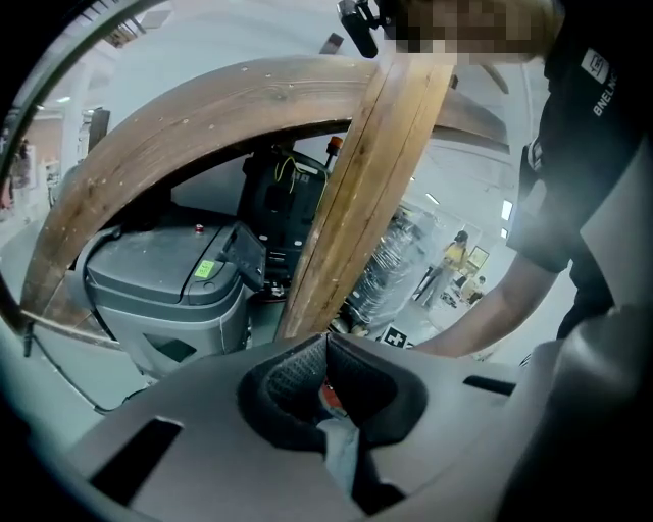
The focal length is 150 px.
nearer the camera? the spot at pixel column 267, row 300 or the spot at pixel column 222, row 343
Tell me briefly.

It looks like the spot at pixel column 222, row 343 is nearer.

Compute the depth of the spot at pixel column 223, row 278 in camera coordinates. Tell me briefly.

That's 348 millimetres.

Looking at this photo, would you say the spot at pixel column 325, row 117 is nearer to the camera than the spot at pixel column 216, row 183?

Yes.

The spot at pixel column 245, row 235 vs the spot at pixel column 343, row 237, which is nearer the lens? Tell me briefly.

It looks like the spot at pixel column 343, row 237 is nearer.

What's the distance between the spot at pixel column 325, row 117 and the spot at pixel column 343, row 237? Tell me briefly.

Close to 329 millimetres.

